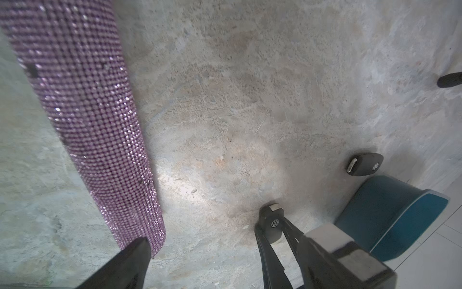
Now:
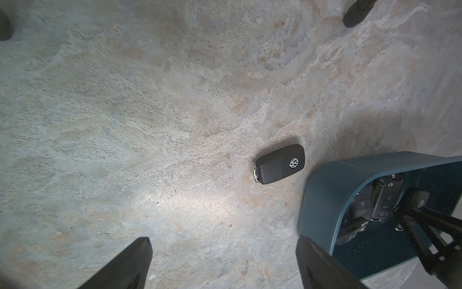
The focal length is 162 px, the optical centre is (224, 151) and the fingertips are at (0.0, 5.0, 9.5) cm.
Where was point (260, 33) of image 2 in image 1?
[409, 63]
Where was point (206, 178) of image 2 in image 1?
[324, 155]
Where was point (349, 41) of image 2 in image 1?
[431, 95]
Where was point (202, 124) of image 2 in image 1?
[349, 111]
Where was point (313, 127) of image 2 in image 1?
[386, 145]
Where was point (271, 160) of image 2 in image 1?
[368, 159]
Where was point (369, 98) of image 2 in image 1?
[415, 140]
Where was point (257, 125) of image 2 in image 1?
[368, 129]
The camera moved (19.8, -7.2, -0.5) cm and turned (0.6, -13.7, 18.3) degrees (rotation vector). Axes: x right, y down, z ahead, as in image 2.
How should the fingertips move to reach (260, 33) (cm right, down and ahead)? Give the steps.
Match in image 1: (409, 63)
Lens distortion: small
With the camera's turn undone = (409, 63) rotated by (-0.6, 13.7, -18.3) degrees = (471, -48)
Shift in x = 471 - 260 = 211 px
Pixels from centre = 471 - 224 = 247 px
Depth = (focal length · move right - pixels from centre · move ahead) / shift = (162 · 19.8 - 247 · (-0.5)) / 211 = (3207.6 - (-123.5)) / 211 = 3331.1 / 211 = 15.8 cm
Right of the camera ≈ 3.5 cm
Down from the camera ≈ -10.8 cm
From the fingertips = (right, down, depth) - fingertips = (3.5, -10.8, 15.8) - (0.0, 5.0, 9.5) = (3.5, -15.8, 6.3) cm
Between the fingers? no
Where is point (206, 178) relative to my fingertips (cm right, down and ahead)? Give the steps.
Match in image 1: (324, 155)
Lens distortion: small
With the camera's turn undone = (324, 155) rotated by (-0.6, 13.7, -18.3) degrees = (383, 112)
Shift in x = 383 - 206 = 177 px
Pixels from centre = 383 - 224 = 159 px
Depth = (focal length · move right - pixels from centre · move ahead) / shift = (162 · 19.8 - 159 · (-0.5)) / 177 = (3207.6 - (-79.5)) / 177 = 3287.1 / 177 = 18.6 cm
Right of the camera ≈ -2.1 cm
Down from the camera ≈ 2.9 cm
From the fingertips = (right, down, depth) - fingertips = (-2.1, 2.9, 18.6) - (0.0, 5.0, 9.5) = (-2.1, -2.1, 9.1) cm
Between the fingers? no
